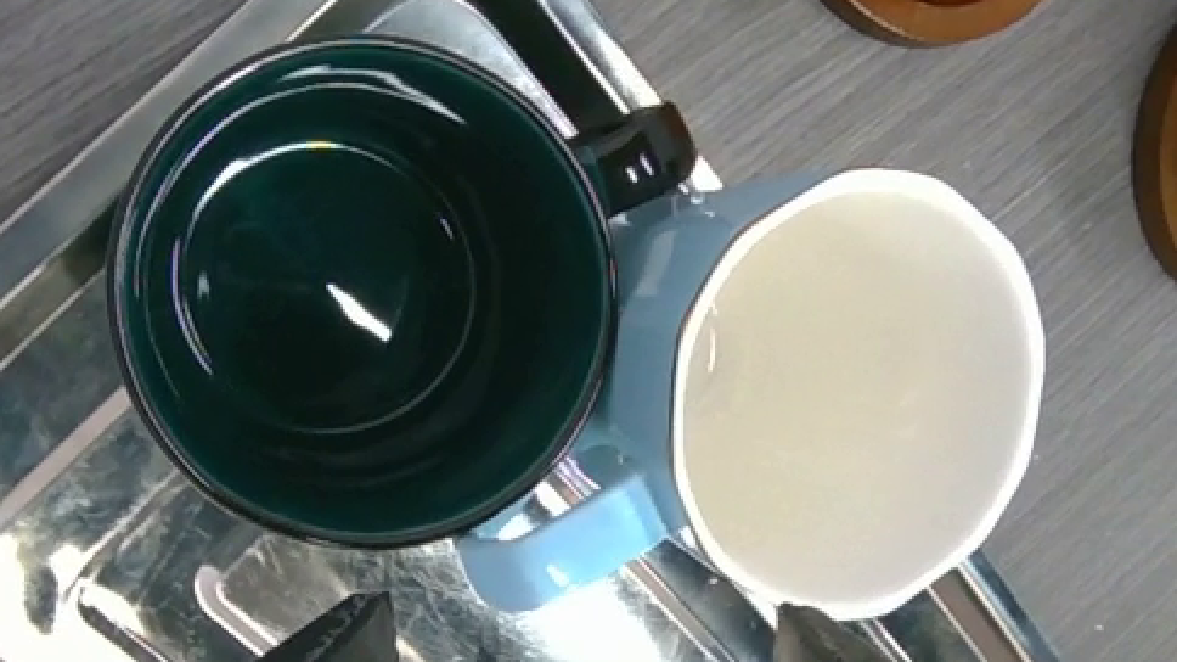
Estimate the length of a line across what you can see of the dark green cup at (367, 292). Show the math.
Actual size: about 8.6 cm
Edge pixels: (112, 229), (608, 352)
Size in the image = sqrt((608 - 112)^2 + (352 - 229)^2) = 511 px
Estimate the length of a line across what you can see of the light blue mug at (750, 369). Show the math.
Actual size: about 7.3 cm
Edge pixels: (746, 588), (755, 184)
Size in the image = sqrt((755 - 746)^2 + (588 - 184)^2) = 404 px
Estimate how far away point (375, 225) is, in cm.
25.4
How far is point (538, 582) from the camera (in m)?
0.190
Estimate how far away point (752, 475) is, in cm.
22.1
